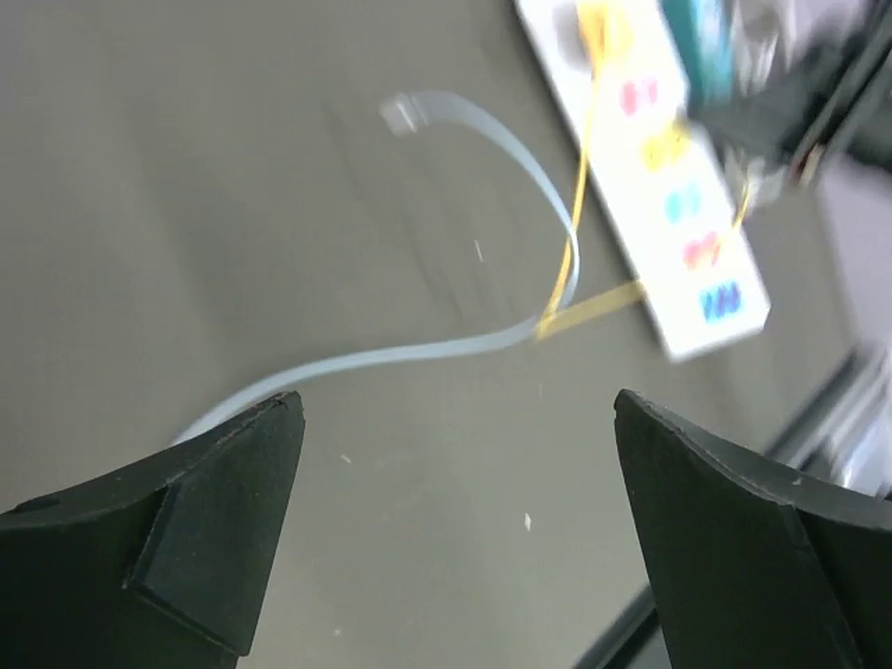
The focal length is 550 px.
The side offset from the fingertips to the white power strip at (655,173) works out to 15cm right.
Moving straight along its axis, the tool tip reaches the level of the white power strip at (655,173) after 27cm.
